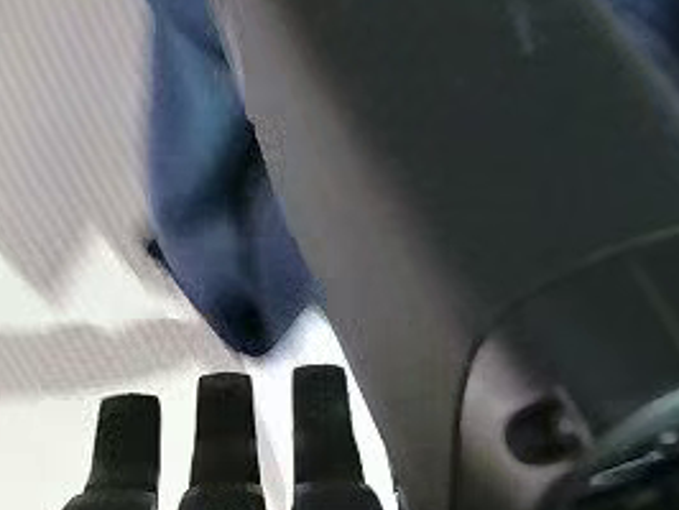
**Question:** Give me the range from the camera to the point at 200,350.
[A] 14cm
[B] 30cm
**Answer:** B

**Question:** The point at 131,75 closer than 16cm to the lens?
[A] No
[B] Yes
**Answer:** A

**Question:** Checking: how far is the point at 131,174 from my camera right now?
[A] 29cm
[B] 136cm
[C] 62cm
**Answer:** A

